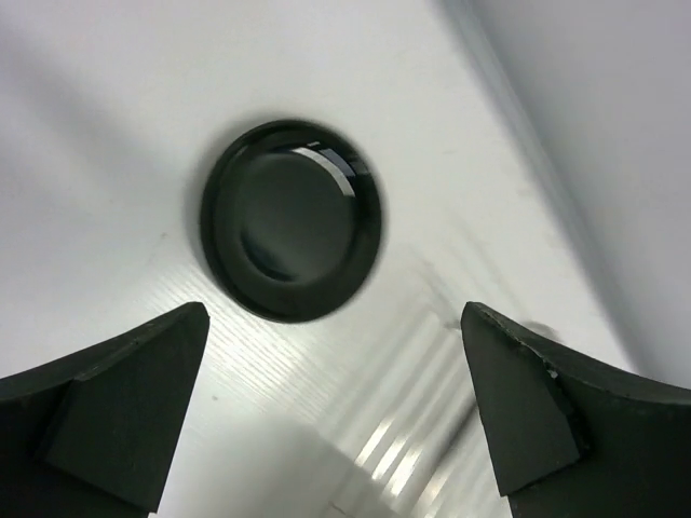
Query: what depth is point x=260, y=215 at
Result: 31.3 centimeters
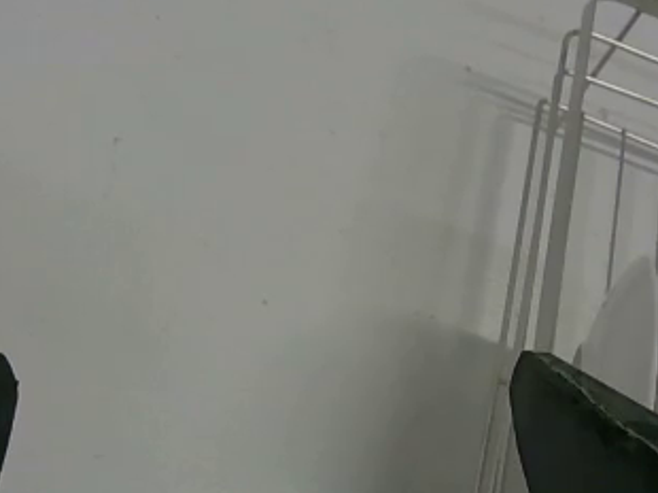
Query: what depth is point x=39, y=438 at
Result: 37.9 centimeters
